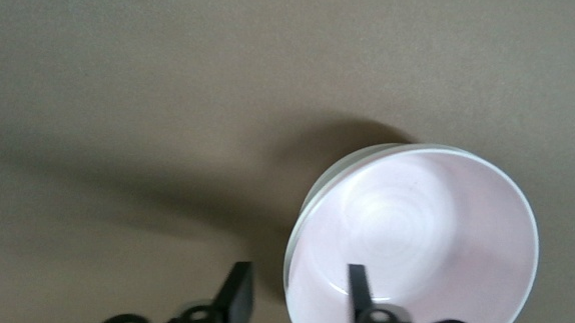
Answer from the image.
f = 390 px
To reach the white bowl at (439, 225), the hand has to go right.
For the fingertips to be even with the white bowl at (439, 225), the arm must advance 0.04 m.
